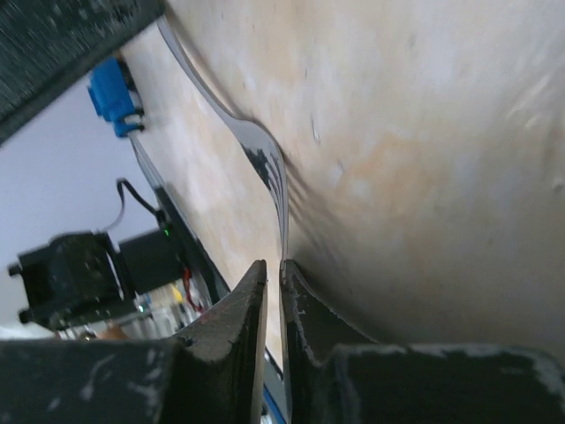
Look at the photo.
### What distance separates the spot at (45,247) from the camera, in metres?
around 0.355 m

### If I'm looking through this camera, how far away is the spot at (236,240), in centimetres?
around 21.7 cm

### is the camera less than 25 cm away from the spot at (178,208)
no

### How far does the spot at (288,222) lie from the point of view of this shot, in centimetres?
around 13.2 cm

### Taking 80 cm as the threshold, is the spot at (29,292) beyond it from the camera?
no

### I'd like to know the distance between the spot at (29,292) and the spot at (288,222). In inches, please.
around 12.2 in

